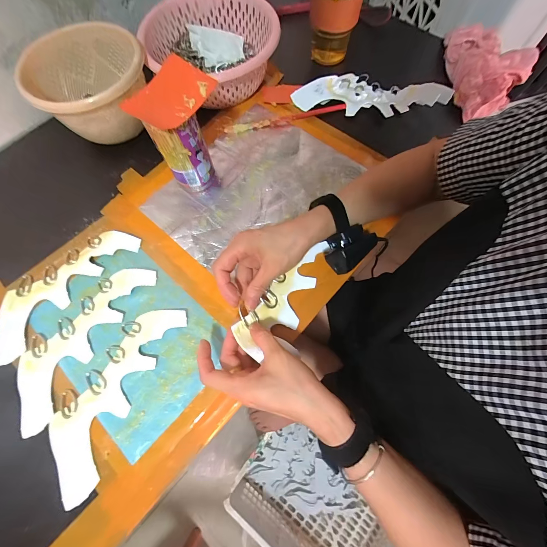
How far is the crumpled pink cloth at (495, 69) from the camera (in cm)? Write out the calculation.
Endpoints: (480, 24), (480, 117)
Physical size ≈ 16.2 cm
Size in pixels = 117 - 24 = 93 px
Focal length ≈ 260 px
Distance = focal length * physical size / size in pixels = 260 * 16.2 / 93 = 45.3 cm
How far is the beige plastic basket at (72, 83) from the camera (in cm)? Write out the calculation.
Endpoints: (15, 82), (145, 82)
Physical size ≈ 20.7 cm
Size in pixels = 145 - 15 = 130 px
Distance = focal length * physical size / size in pixels = 260 * 20.7 / 130 = 41.4 cm
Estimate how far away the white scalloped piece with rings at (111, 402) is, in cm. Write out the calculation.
Endpoints: (176, 309), (64, 509)
Physical size ≈ 27.7 cm
Size in pixels = sqrt((176 - 64)^2 + (509 - 309)^2) = 229 px
Distance = focal length * physical size / size in pixels = 260 * 27.7 / 229 = 31.4 cm
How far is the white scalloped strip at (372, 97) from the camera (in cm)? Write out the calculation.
Endpoints: (297, 90), (446, 104)
Physical size ≈ 26.3 cm
Size in pixels = sqrt((446 - 297)^2 + (104 - 90)^2) = 150 px
Distance = focal length * physical size / size in pixels = 260 * 26.3 / 150 = 45.6 cm
